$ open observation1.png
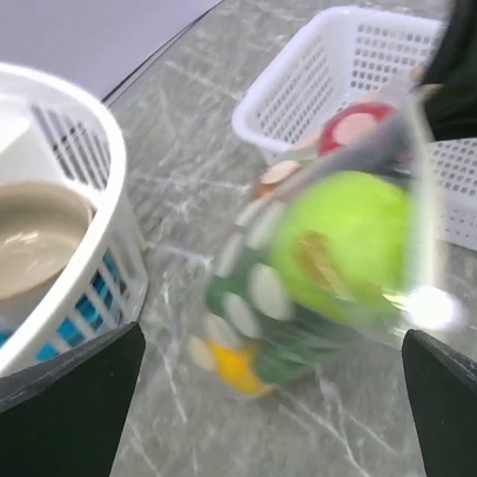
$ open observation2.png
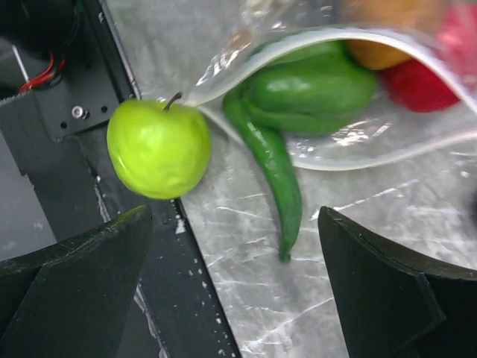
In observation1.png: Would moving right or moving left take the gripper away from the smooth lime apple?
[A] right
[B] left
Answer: [B] left
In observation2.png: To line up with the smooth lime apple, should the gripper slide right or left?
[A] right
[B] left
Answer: [B] left
